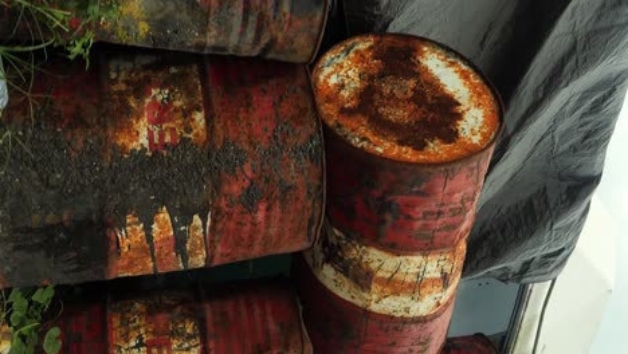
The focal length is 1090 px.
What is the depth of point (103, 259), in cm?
302.0
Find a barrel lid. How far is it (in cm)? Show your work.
Location: (405, 99)
Endpoints: (314, 74), (499, 125)
Size in the image = √((499 - 314)² + (125 - 74)²) = 192 px
Real size ≈ 58.0 cm
Distance from the camera = focal length × real size / size in the image = 1090 × 58.0 / 192 = 329.3 cm
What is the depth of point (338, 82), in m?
3.35
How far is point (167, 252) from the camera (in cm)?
308.0
